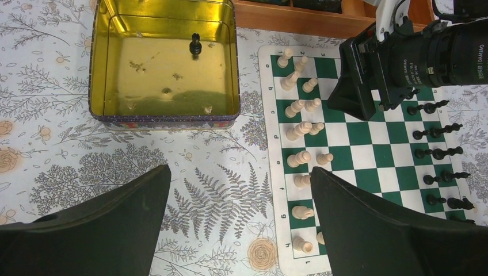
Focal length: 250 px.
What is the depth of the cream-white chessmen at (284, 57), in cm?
38.8
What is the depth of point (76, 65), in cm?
32.4
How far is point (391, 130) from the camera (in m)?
0.398
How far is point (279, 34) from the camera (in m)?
0.399
